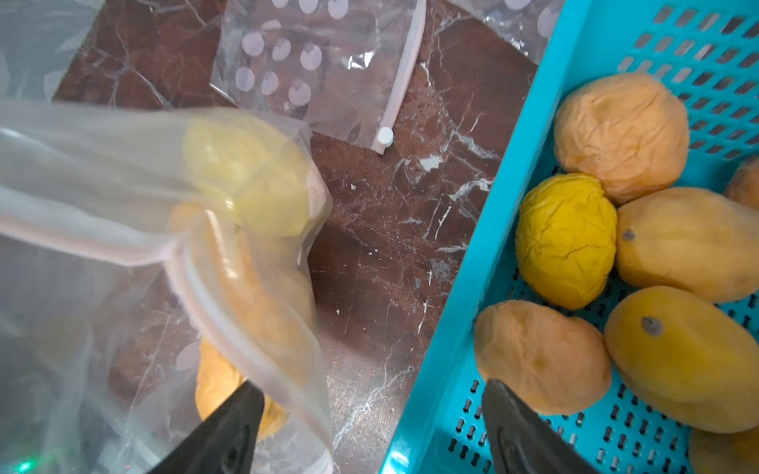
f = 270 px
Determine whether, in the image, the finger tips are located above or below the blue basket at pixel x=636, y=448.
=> The finger tips appear above the blue basket at pixel x=636, y=448 in the image.
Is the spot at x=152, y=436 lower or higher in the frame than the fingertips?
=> The spot at x=152, y=436 is lower in the frame.
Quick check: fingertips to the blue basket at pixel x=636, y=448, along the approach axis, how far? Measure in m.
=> It's 0.045 metres.
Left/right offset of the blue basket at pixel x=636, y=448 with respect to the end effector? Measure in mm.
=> Probably 186 millimetres right.
